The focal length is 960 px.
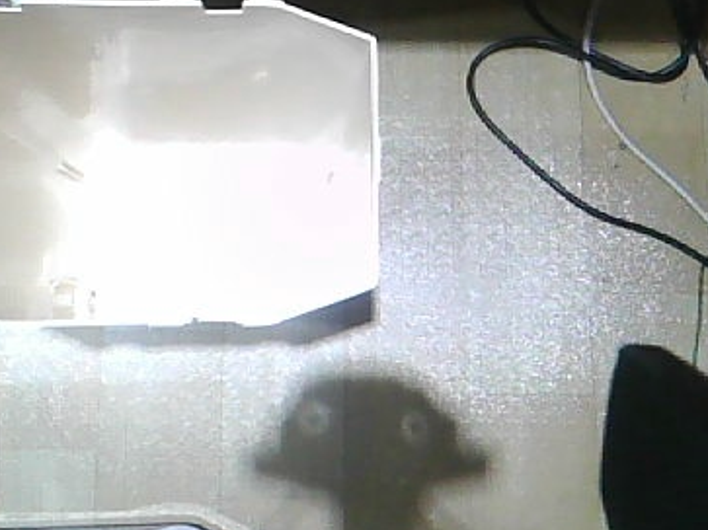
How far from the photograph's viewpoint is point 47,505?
988mm

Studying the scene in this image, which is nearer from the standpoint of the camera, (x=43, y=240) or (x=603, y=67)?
(x=43, y=240)

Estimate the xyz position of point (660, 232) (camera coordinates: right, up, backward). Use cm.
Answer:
(32.1, 3.5, -104.1)

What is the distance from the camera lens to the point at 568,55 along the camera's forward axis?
1049 mm

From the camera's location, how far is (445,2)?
105.2cm

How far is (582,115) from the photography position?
104.5 cm

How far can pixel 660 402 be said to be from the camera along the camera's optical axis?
109 millimetres

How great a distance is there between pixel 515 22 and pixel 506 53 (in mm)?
38

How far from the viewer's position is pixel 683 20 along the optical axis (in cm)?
105.7

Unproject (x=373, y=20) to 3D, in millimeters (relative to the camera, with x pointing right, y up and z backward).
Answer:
(22, 270, -1048)

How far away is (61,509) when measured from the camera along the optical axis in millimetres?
987

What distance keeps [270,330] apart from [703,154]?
1.629 ft

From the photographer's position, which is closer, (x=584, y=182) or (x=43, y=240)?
(x=43, y=240)

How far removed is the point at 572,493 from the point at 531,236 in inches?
10.29

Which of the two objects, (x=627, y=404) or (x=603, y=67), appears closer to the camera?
(x=627, y=404)

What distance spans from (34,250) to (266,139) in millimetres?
220

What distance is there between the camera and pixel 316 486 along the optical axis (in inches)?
39.47

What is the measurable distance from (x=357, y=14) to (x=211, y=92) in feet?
1.253

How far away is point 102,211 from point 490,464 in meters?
0.466

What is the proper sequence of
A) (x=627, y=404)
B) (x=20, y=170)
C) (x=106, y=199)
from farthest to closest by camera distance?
1. (x=106, y=199)
2. (x=20, y=170)
3. (x=627, y=404)

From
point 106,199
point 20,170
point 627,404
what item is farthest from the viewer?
point 106,199

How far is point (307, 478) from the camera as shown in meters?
1.002

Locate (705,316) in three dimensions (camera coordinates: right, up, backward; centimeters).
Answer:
(36.3, -5.2, -103.8)
